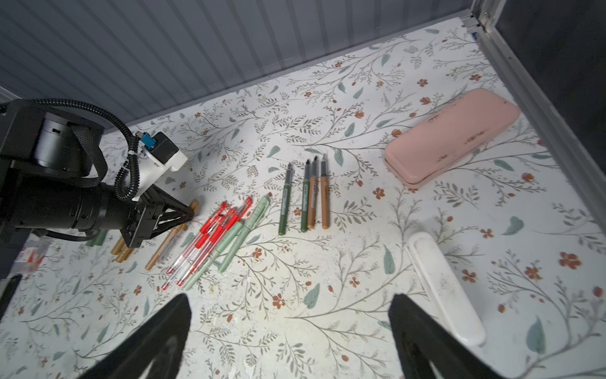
**6 cm wide hole, the white oblong tray pass or not
Reply YES or NO.**
YES

**Can you tell me whether the pink oblong case or the white oblong tray is closer to the camera?**
the white oblong tray

